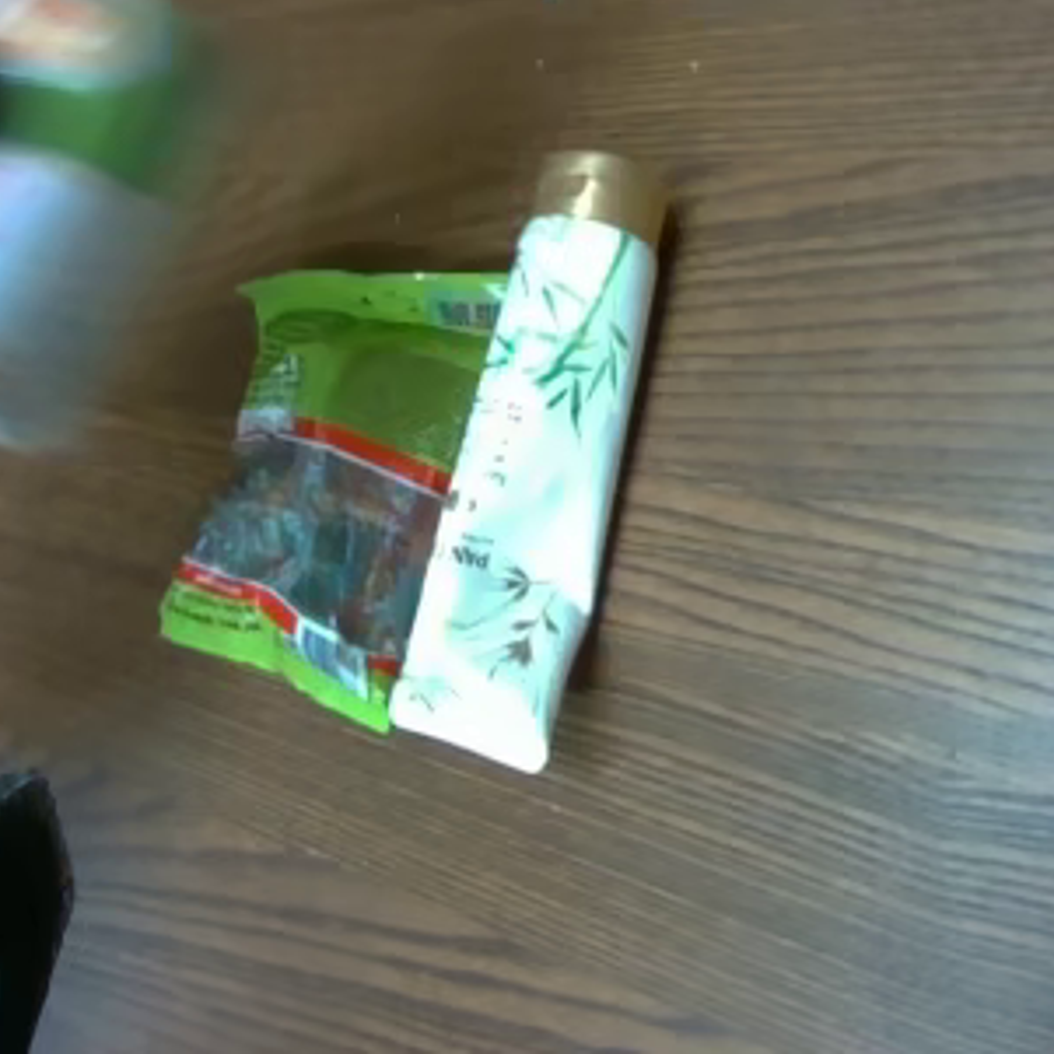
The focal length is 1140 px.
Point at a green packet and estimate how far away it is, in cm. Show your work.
Location: (295, 583)
Edges: (272, 670), (376, 277)
Apparent size = sqrt((376 - 272)^2 + (670 - 277)^2) = 407 px
Actual size: about 16.1 cm
Distance = focal length * actual size / apparent size = 1140 * 16.1 / 407 = 45.1 cm
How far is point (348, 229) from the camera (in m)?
0.515
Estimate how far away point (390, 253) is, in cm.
49.7
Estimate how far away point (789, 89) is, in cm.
41.7
